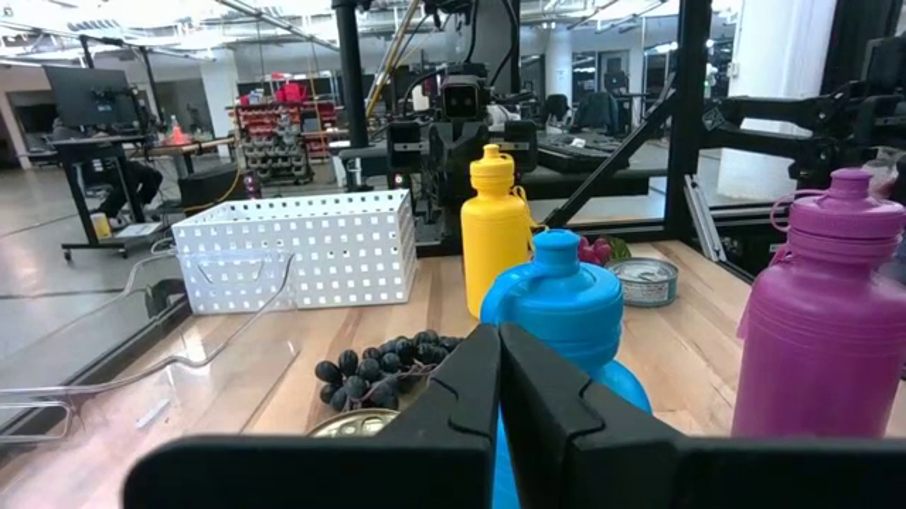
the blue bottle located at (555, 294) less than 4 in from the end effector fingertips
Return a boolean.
true
